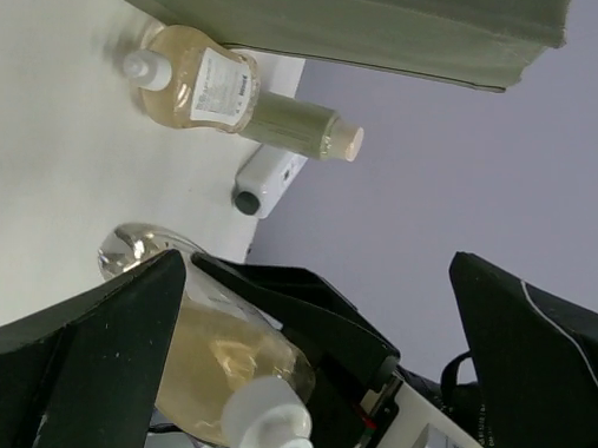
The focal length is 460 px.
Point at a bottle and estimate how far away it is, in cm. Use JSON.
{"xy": [191, 81], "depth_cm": 39.8}
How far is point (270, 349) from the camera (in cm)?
20.3
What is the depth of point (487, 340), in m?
0.12
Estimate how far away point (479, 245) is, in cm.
78.9
